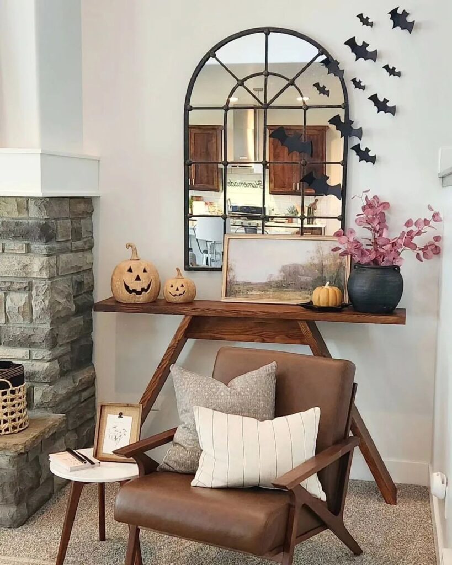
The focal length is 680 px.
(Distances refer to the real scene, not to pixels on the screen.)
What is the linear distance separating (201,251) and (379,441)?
1.30 m

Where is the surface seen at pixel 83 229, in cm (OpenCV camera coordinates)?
(-72, -27, 339)

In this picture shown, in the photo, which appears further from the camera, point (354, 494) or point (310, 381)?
point (354, 494)

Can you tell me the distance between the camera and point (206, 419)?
7.89 ft

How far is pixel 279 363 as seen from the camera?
266cm

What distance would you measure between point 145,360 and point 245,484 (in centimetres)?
135

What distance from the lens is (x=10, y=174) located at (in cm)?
296

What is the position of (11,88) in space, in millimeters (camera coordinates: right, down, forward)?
(-963, -873, 3037)

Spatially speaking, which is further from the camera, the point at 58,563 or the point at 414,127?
the point at 414,127

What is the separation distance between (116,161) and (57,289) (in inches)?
29.6

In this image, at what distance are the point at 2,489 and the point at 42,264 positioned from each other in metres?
0.98

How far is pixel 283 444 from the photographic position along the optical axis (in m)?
2.34

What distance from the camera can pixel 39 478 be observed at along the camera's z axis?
3012 mm

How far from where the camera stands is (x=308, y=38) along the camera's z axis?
318 centimetres

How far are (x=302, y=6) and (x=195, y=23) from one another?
52 cm

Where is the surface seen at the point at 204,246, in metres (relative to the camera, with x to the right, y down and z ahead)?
(-0.11, -0.18, 3.40)

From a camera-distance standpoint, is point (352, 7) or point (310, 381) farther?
point (352, 7)

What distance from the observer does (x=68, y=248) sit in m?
3.25

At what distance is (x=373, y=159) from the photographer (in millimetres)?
3178

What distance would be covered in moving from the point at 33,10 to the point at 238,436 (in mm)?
2045

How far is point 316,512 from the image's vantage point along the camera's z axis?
2320 millimetres
